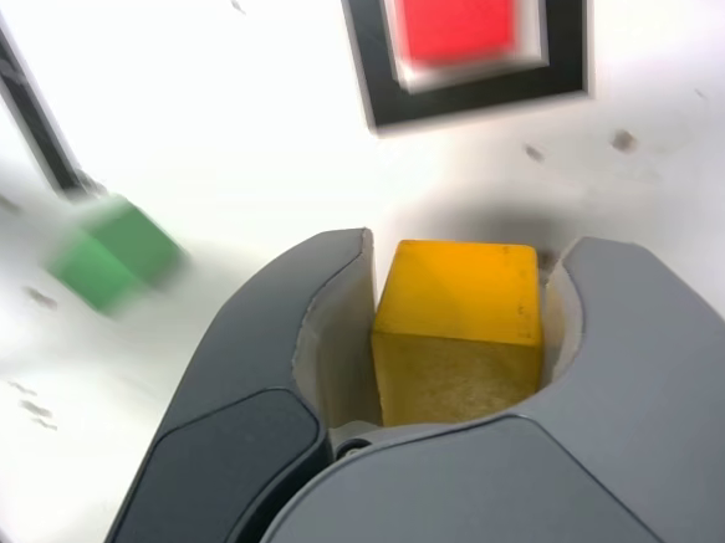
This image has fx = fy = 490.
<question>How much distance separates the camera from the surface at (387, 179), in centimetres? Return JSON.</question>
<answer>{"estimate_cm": 24.3}</answer>
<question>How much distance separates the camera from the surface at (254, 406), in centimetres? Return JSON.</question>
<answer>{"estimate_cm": 7.3}</answer>
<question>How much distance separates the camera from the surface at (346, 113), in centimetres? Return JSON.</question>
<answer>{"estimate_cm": 23.1}</answer>
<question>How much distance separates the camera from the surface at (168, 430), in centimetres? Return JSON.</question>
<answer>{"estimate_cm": 7.2}</answer>
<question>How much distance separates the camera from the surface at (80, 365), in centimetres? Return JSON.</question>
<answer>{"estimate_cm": 35.1}</answer>
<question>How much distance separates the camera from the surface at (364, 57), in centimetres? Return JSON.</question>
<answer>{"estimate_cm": 21.8}</answer>
